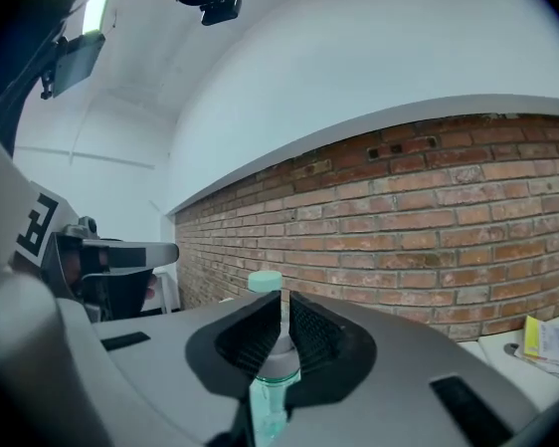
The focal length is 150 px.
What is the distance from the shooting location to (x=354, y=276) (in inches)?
17.60

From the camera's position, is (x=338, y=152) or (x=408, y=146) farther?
(x=338, y=152)

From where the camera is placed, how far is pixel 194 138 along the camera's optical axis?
3.724 ft

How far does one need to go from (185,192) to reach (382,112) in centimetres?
136.2

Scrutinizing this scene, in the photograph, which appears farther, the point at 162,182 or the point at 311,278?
the point at 162,182

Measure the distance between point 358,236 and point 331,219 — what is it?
110 millimetres

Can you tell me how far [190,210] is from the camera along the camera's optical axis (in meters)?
1.427

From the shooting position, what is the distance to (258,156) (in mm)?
558

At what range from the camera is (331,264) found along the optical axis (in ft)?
1.643

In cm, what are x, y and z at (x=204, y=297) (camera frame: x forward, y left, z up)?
(117.6, 65.9, -64.4)

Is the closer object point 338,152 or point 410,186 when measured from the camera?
point 410,186

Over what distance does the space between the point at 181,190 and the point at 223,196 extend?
0.580 metres

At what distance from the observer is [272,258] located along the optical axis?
680mm

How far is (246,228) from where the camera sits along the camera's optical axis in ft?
2.663

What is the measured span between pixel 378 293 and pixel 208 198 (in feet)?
4.043

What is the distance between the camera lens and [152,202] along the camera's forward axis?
172.0 centimetres

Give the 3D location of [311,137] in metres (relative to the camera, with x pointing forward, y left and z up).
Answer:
(0.430, -0.101, 0.272)
